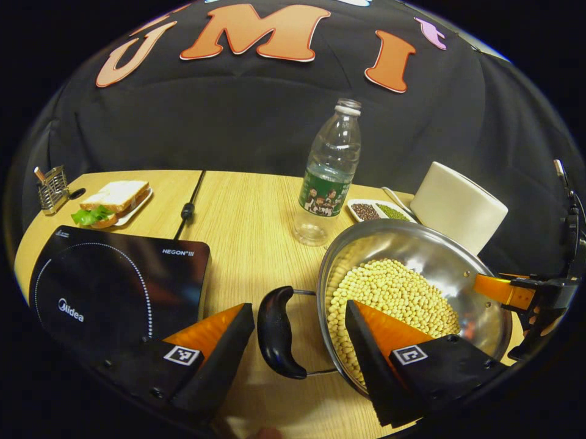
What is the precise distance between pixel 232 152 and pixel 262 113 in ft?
0.473

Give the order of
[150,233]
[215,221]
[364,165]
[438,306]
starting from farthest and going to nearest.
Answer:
[364,165] > [215,221] > [150,233] > [438,306]

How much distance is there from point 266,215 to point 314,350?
0.256 m

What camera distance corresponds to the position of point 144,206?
0.290m

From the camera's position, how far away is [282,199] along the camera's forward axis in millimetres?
403

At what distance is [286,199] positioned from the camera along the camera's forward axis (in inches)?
15.98

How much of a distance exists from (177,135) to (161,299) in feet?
1.609

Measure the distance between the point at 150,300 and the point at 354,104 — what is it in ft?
0.998

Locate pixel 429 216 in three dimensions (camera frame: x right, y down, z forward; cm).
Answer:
(31.6, -0.8, 37.3)

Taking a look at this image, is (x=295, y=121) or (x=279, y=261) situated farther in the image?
(x=295, y=121)

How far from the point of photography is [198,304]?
0.130m

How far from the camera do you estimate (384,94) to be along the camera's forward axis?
0.411 meters

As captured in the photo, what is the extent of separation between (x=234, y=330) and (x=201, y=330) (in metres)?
0.022

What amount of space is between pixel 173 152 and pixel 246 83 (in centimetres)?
28.6

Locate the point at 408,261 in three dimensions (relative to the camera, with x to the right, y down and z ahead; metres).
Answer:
(0.178, 0.073, 0.258)

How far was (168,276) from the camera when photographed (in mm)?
142

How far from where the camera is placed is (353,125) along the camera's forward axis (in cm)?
19.9

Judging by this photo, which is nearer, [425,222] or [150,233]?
[150,233]

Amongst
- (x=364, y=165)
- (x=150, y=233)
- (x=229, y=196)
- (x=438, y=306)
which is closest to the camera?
(x=438, y=306)

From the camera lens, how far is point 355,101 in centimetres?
18.2

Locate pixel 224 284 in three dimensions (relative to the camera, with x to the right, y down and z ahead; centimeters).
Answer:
(-8.0, 8.6, 20.7)

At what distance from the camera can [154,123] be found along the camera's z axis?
37.2 centimetres

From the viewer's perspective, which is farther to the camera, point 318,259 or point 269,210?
point 269,210
